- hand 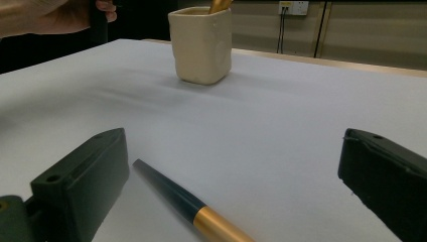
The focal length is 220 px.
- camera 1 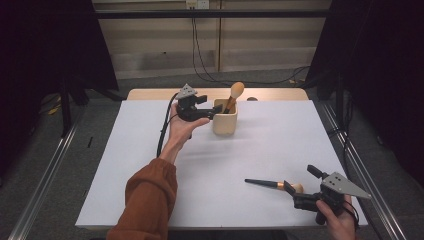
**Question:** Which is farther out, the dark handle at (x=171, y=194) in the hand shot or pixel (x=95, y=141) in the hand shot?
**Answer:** the dark handle at (x=171, y=194) in the hand shot

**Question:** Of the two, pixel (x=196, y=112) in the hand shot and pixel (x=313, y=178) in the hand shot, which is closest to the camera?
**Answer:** pixel (x=313, y=178) in the hand shot

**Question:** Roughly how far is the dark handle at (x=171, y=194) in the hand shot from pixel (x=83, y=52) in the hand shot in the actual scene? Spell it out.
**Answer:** twenty-two inches

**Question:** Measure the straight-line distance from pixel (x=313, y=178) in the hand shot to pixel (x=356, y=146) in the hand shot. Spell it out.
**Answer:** five inches

